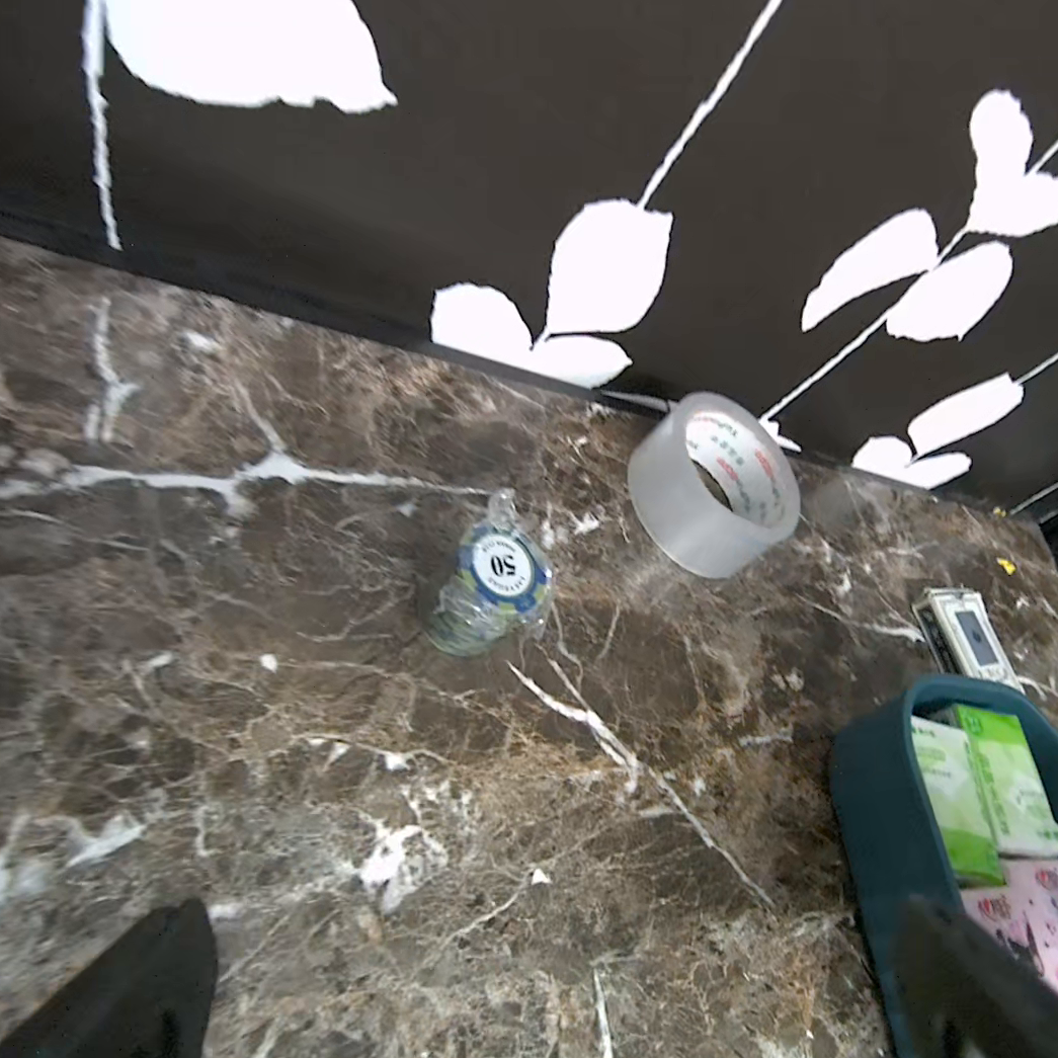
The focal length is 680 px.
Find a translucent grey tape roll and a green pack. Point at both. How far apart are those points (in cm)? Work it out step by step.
Translucent grey tape roll: pixel (709, 533), depth: about 39.1 cm
Green pack: pixel (952, 786), depth: about 34.7 cm
Difference across the image: about 16.7 cm
Depth difference = 39.1 - 34.7 = 4.4 cm
Distance = sqrt(difference across the image^2 + depth difference^2) = sqrt(16.7^2 + 4.4^2) = 17.3 cm
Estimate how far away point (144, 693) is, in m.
0.24
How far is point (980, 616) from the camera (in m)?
0.53
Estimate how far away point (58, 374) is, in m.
0.27
